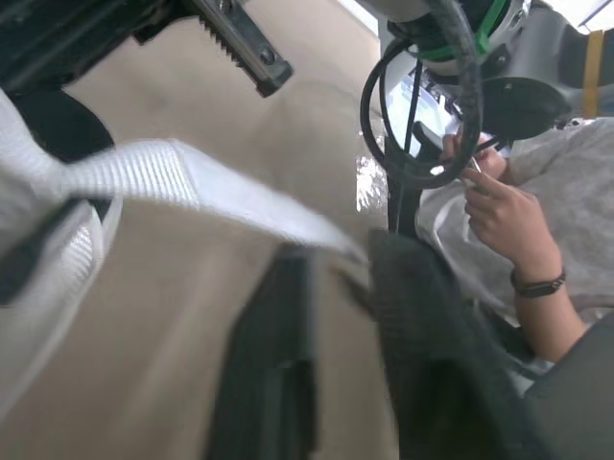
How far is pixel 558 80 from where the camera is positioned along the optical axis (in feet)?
0.72

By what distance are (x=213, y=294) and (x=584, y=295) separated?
71.1 centimetres

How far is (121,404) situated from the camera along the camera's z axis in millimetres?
112

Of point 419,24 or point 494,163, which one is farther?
point 494,163

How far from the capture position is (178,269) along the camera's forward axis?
0.15m

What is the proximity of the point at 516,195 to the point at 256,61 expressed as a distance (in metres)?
0.49

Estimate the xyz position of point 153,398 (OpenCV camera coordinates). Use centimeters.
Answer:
(-4.9, 5.4, 11.9)

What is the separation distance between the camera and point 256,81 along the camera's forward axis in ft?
0.41

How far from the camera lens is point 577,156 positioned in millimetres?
751

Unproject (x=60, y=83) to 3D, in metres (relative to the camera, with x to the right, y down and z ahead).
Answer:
(-0.060, -0.035, 0.090)

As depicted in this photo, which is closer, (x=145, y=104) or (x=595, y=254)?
(x=145, y=104)

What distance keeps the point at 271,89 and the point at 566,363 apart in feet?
0.57

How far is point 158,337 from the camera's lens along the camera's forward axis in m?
0.13

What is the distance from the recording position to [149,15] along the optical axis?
0.11 meters

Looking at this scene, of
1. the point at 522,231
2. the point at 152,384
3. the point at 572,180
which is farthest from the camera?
the point at 572,180

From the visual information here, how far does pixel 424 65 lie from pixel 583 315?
1.985ft

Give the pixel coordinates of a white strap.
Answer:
[193,176]

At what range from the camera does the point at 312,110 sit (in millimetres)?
285
